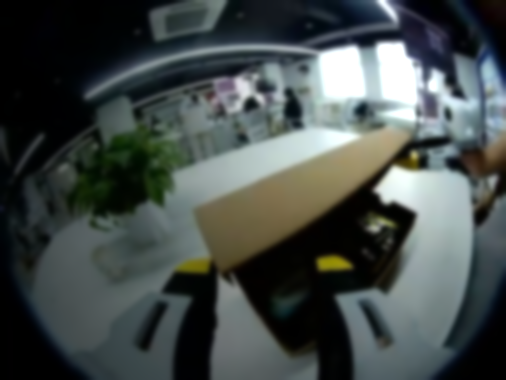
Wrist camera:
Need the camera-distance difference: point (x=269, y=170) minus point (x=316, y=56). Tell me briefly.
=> Something like -3.85 m.
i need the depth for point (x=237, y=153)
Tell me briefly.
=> Maybe 0.94 m.
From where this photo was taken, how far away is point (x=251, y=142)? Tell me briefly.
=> 2.66 m from the camera.
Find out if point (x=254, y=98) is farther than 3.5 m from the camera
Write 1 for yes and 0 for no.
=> 0
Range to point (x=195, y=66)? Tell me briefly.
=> Maybe 4.18 m.
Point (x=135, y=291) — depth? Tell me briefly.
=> Maybe 0.24 m.
